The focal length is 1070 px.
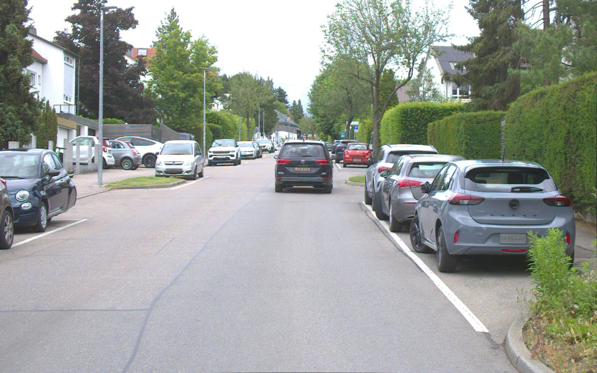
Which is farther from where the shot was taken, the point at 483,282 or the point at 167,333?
the point at 483,282

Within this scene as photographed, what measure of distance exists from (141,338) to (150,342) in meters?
0.25

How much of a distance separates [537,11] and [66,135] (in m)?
20.7

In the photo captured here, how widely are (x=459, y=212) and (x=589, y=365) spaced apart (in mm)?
5545

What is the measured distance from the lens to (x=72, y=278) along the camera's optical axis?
497 inches

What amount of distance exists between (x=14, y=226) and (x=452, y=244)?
696 cm

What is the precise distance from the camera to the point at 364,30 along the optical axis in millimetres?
39490

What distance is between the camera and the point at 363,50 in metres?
37.9

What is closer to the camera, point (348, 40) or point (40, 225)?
point (40, 225)

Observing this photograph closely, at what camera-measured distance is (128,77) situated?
3086 inches

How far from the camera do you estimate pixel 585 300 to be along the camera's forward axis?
30.1ft

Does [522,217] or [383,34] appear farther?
[383,34]

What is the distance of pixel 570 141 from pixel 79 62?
55563mm

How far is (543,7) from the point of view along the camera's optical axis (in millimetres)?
40332

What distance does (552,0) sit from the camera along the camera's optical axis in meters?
40.7

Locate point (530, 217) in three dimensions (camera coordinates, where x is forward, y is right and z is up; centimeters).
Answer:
(1313, 288, -43)

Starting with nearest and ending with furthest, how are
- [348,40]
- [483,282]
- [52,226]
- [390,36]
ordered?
1. [483,282]
2. [52,226]
3. [390,36]
4. [348,40]

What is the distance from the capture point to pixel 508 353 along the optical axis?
8.49 m

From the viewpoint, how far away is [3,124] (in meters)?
39.6

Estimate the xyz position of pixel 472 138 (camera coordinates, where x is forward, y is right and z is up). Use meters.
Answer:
(35.45, 5.85, 1.46)

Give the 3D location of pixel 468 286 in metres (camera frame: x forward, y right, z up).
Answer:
(12.57, 2.02, -1.21)

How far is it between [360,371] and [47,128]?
134 ft

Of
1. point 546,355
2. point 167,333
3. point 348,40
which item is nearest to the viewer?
point 546,355
